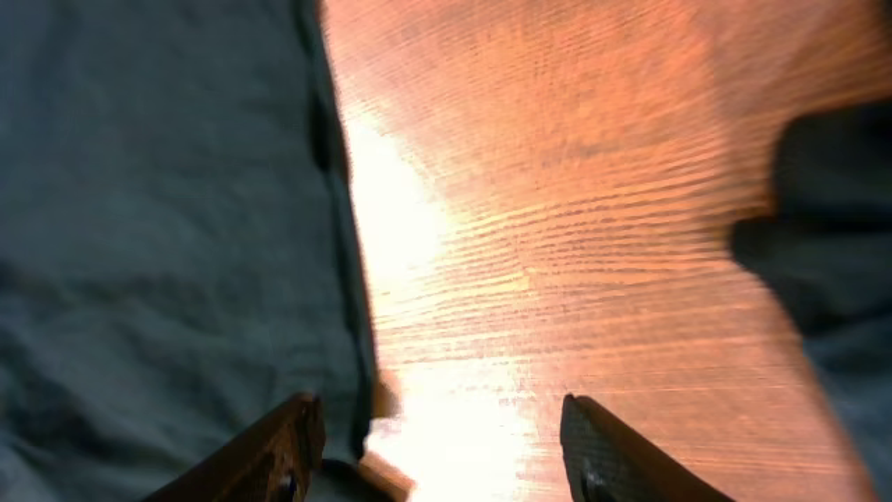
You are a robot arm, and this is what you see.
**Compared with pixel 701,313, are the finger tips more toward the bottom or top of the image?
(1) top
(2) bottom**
(2) bottom

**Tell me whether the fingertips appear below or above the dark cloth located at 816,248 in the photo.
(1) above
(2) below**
(2) below

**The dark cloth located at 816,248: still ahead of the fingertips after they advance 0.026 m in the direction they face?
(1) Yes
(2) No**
(1) Yes

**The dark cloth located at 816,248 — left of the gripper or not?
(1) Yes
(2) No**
(2) No

